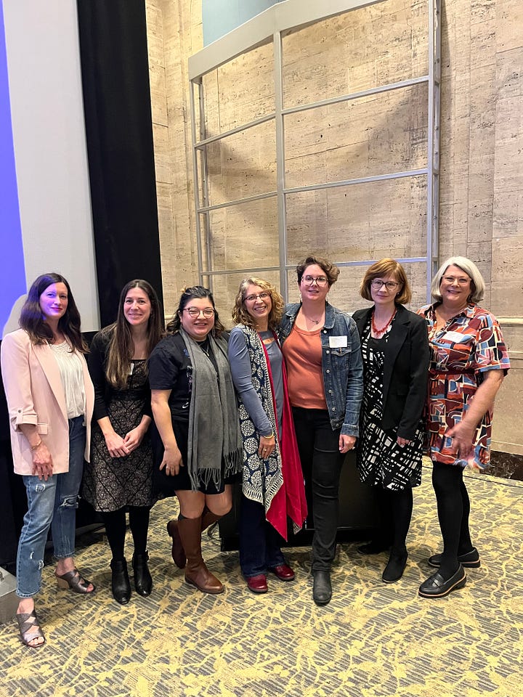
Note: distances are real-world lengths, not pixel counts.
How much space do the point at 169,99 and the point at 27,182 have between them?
4.09m

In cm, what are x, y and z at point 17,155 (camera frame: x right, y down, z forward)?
(-131, -103, 267)

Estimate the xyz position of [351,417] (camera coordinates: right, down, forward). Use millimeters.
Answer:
(418, 323, 2330)

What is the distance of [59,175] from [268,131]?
2.99m

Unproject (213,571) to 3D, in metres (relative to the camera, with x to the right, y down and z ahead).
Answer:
(-0.26, 1.18, 2.65)

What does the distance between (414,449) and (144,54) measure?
2890 mm

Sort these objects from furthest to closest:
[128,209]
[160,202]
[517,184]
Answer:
[160,202]
[517,184]
[128,209]

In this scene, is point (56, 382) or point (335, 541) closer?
point (56, 382)

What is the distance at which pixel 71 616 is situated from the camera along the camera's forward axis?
7.67ft

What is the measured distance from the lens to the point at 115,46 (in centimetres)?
303

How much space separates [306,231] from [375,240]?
30.2 inches

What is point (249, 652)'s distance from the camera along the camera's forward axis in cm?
203

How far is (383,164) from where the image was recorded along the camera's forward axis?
4457 mm

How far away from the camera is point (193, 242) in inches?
248

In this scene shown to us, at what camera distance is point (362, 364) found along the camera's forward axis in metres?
2.36

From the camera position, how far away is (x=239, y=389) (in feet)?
7.50

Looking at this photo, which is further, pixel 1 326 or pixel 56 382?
pixel 1 326

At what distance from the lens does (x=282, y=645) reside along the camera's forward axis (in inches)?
81.4

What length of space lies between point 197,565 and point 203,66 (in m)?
4.92

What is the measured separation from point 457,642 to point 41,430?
6.38 feet

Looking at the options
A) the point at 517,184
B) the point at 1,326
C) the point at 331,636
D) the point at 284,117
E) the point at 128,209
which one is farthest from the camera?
the point at 284,117

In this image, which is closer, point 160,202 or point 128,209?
point 128,209

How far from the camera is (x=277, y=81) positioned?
4.48 meters
